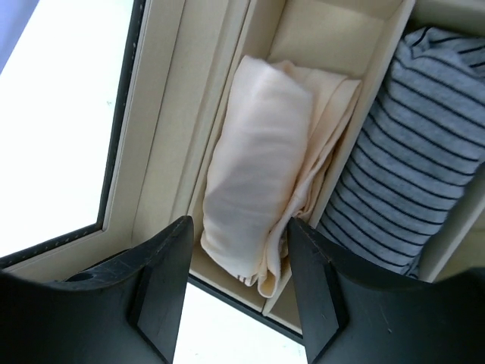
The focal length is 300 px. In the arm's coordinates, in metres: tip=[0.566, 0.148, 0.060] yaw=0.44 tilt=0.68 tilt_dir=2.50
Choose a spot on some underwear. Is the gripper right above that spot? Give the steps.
Underwear: pixel (258, 167)
Where the gripper would land: (237, 216)
Error right in the image ≈ 0.009 m
Error up in the image ≈ 0.027 m
Image right, in the arm's axes = (cos(yaw), sin(yaw)) = (cos(0.44), sin(0.44)) = (0.905, 0.426)
Image up, in the arm's axes = (-sin(yaw), cos(yaw)) = (-0.426, 0.905)
Move = error right · image right + error up · image up = 0.009 · (0.905, 0.426) + 0.027 · (-0.426, 0.905) = (-0.003, 0.028) m
Goal = tip + move = (0.566, 0.148) + (-0.003, 0.028) = (0.563, 0.176) m
Distance to move = √((-0.003)² + 0.028²) = 0.028 m
Lined up (within 0.02 m)? 0.028 ≥ 0.02, so no
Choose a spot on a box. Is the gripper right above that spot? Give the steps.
Box: pixel (154, 152)
Where the gripper would land: (237, 216)
Error right in the image ≈ -0.045 m
Error up in the image ≈ 0.030 m
Image right, in the arm's axes = (cos(yaw), sin(yaw)) = (cos(0.44), sin(0.44)) = (0.905, 0.426)
Image up, in the arm's axes = (-sin(yaw), cos(yaw)) = (-0.426, 0.905)
Move = error right · image right + error up · image up = -0.045 · (0.905, 0.426) + 0.030 · (-0.426, 0.905) = (-0.054, 0.008) m
Goal = tip + move = (0.566, 0.148) + (-0.054, 0.008) = (0.512, 0.156) m
Distance to move = √((-0.054)² + 0.008²) = 0.055 m
Lined up (within 0.02 m)? 0.055 ≥ 0.02, so no
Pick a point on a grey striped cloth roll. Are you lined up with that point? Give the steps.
Grey striped cloth roll: pixel (417, 174)
Where the gripper would land: (237, 216)
Error right in the image ≈ 0.076 m
Error up in the image ≈ 0.030 m
Image right, in the arm's axes = (cos(yaw), sin(yaw)) = (cos(0.44), sin(0.44)) = (0.905, 0.426)
Image up, in the arm's axes = (-sin(yaw), cos(yaw)) = (-0.426, 0.905)
Move = error right · image right + error up · image up = 0.076 · (0.905, 0.426) + 0.030 · (-0.426, 0.905) = (0.056, 0.060) m
Goal = tip + move = (0.566, 0.148) + (0.056, 0.060) = (0.622, 0.208) m
Distance to move = √(0.056² + 0.060²) = 0.082 m
Lined up (within 0.02 m)? 0.082 ≥ 0.02, so no
